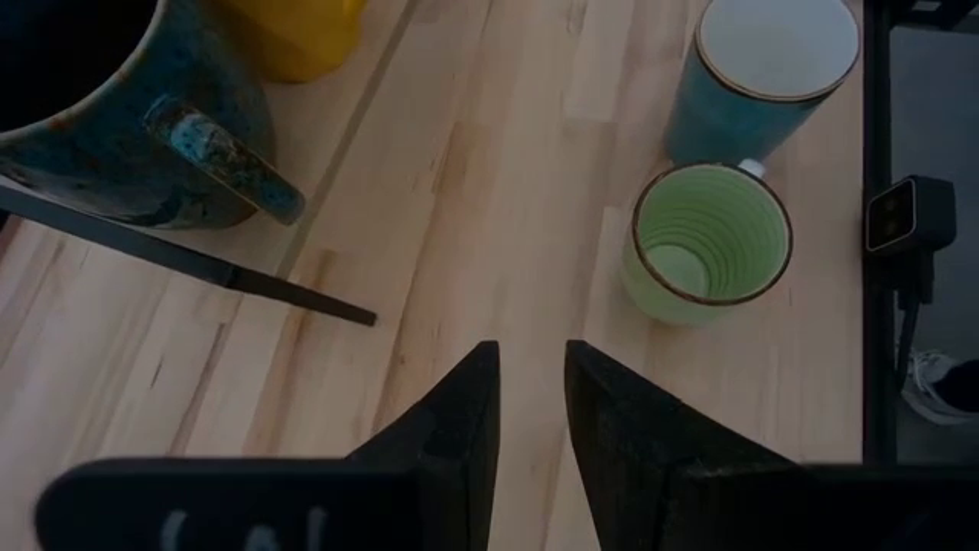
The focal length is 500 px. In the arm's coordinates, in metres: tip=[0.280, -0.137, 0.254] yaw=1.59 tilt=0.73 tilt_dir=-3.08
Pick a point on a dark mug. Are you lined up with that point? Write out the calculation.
Dark mug: pixel (138, 121)
Going straight down, the gripper lands at: (521, 444)
Error right in the picture ~ -0.124 m
Error up in the picture ~ 0.082 m
Picture right, in the arm's axes = (cos(yaw), sin(yaw)) = (cos(1.59), sin(1.59)) = (-0.019, 1.000)
Picture up, in the arm's axes = (-sin(yaw), cos(yaw)) = (-1.000, -0.019)
Move = error right * picture right + error up * picture up = -0.124 * (-0.019, 1.000) + 0.082 * (-1.000, -0.019) = (-0.080, -0.126) m
Target = tip + move = (0.280, -0.137) + (-0.080, -0.126) = (0.200, -0.263) m
Distance to move = sqrt((-0.080)**2 + (-0.126)**2) = 0.149 m
Lined up (within 0.02 m)? 0.149 >= 0.02, so no
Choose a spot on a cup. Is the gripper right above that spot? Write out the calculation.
Cup: pixel (773, 52)
Going straight down, the gripper lands at: (521, 444)
Error right in the picture ~ 0.154 m
Error up in the picture ~ 0.214 m
Picture right, in the arm's axes = (cos(yaw), sin(yaw)) = (cos(1.59), sin(1.59)) = (-0.019, 1.000)
Picture up, in the arm's axes = (-sin(yaw), cos(yaw)) = (-1.000, -0.019)
Move = error right * picture right + error up * picture up = 0.154 * (-0.019, 1.000) + 0.214 * (-1.000, -0.019) = (-0.217, 0.150) m
Target = tip + move = (0.280, -0.137) + (-0.217, 0.150) = (0.063, 0.013) m
Distance to move = sqrt((-0.217)**2 + 0.150**2) = 0.264 m
Lined up (within 0.02 m)? 0.264 >= 0.02, so no
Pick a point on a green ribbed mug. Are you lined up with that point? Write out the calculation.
Green ribbed mug: pixel (709, 244)
Going straight down, the gripper lands at: (521, 444)
Error right in the picture ~ 0.131 m
Error up in the picture ~ 0.127 m
Picture right, in the arm's axes = (cos(yaw), sin(yaw)) = (cos(1.59), sin(1.59)) = (-0.019, 1.000)
Picture up, in the arm's axes = (-sin(yaw), cos(yaw)) = (-1.000, -0.019)
Move = error right * picture right + error up * picture up = 0.131 * (-0.019, 1.000) + 0.127 * (-1.000, -0.019) = (-0.129, 0.129) m
Target = tip + move = (0.280, -0.137) + (-0.129, 0.129) = (0.151, -0.008) m
Distance to move = sqrt((-0.129)**2 + 0.129**2) = 0.182 m
Lined up (within 0.02 m)? 0.182 >= 0.02, so no
